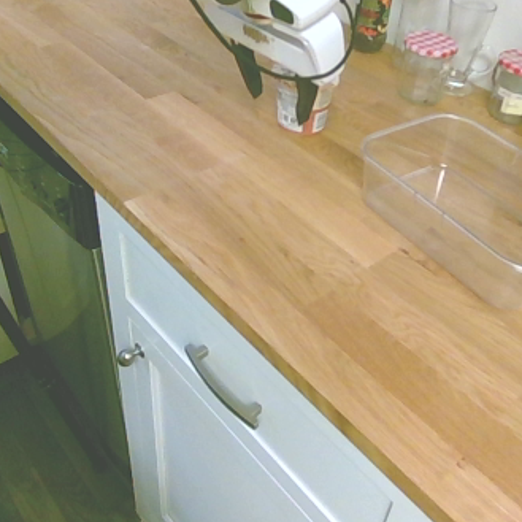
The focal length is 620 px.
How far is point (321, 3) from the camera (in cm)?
64.2
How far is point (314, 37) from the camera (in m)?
0.654
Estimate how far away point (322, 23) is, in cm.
66.0
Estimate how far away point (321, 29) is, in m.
0.658
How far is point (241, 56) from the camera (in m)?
0.797
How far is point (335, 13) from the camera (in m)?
0.669
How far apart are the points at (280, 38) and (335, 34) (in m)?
0.069
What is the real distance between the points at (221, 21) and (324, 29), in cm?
16.6
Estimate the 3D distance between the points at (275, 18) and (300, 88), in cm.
11.2
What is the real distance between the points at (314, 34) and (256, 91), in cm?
20.3
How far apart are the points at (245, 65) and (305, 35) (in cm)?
16.9
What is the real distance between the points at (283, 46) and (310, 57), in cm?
4.1
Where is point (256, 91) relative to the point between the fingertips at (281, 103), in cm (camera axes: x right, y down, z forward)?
-3.5, -1.9, 1.2
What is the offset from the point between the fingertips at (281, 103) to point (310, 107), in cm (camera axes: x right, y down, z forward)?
3.7, 1.0, -3.9
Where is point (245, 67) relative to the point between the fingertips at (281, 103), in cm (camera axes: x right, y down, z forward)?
-4.7, -4.4, -1.9
